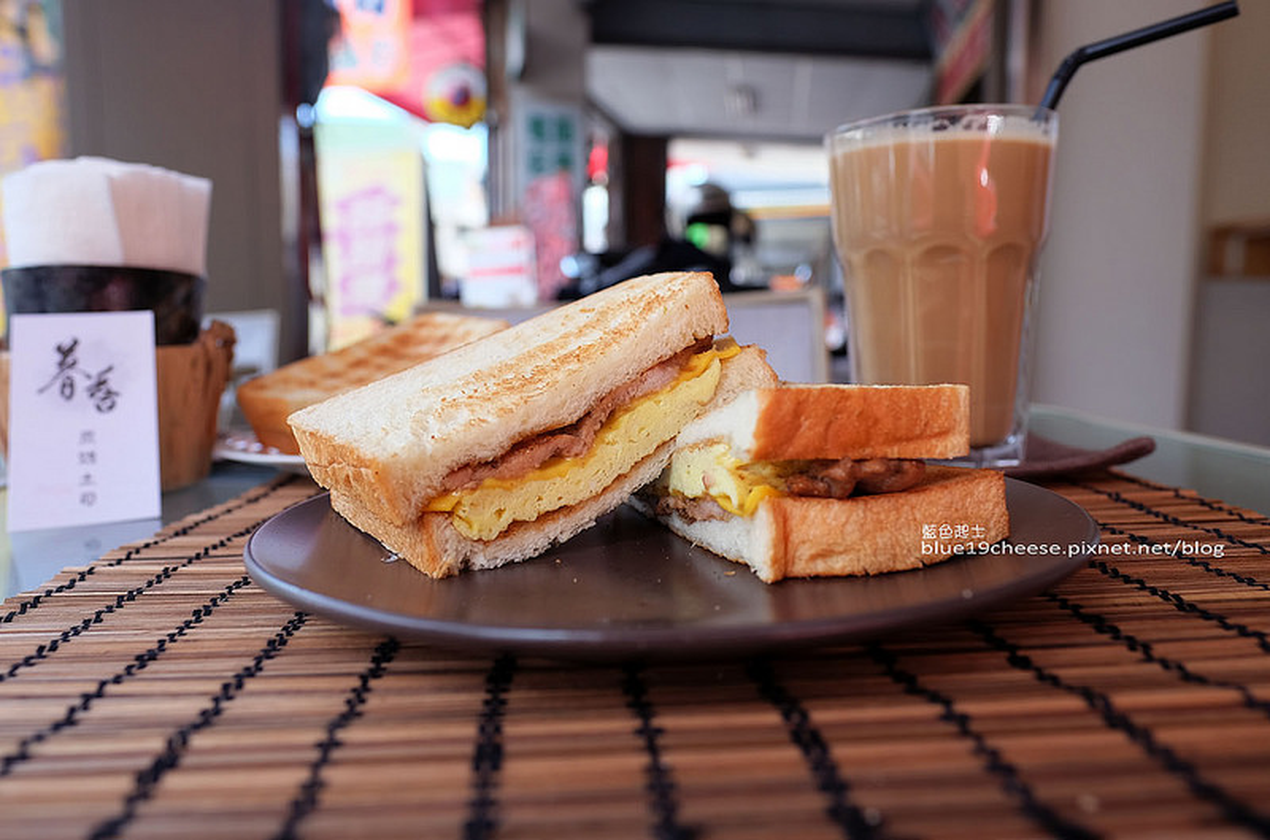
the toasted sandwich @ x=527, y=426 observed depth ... 28.1 centimeters
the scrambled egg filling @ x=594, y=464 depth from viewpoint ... 29.3 centimeters
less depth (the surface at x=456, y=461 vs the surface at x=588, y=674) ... The surface at x=588, y=674
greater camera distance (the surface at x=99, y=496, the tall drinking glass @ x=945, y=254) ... The tall drinking glass @ x=945, y=254
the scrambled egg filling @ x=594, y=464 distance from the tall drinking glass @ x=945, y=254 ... 19.2 centimeters
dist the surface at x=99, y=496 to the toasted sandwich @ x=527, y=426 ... 16.4 centimeters
